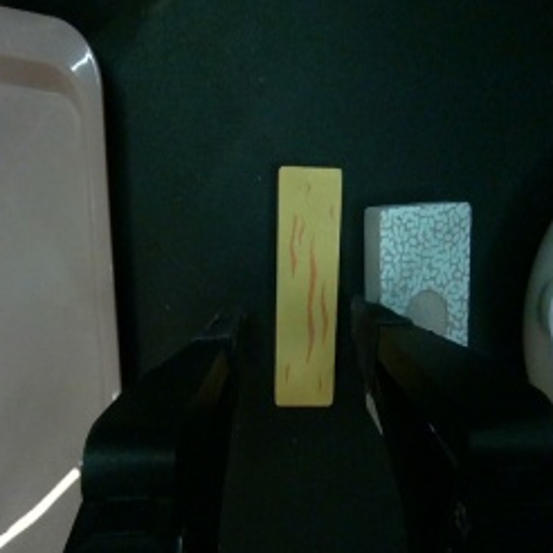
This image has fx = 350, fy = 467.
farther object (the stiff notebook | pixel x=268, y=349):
not in the image
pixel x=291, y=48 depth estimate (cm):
14.6
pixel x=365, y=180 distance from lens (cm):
15.1
